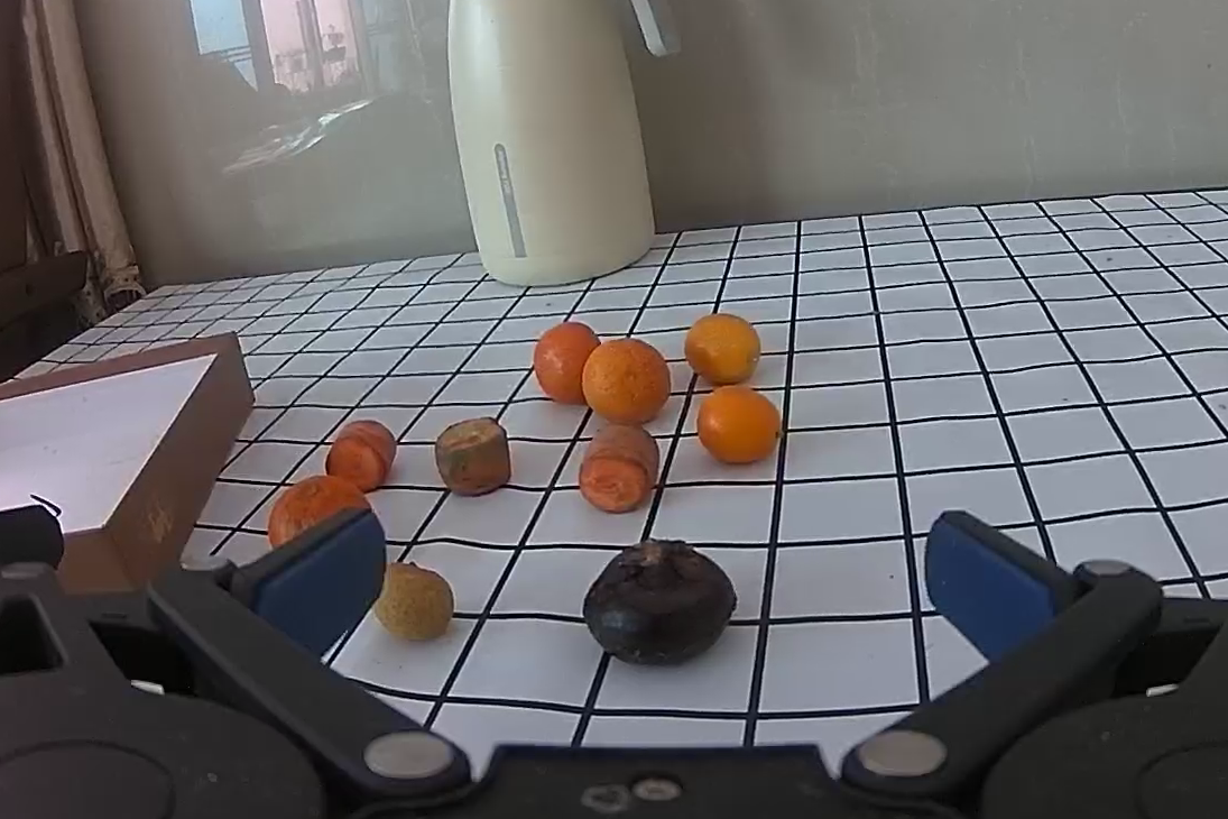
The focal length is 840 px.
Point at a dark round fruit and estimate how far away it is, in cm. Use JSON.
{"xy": [663, 603], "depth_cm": 23.4}
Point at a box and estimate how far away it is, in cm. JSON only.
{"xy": [120, 445], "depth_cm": 42.7}
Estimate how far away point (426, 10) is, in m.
0.677
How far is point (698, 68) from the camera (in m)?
0.654
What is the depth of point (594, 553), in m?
0.297
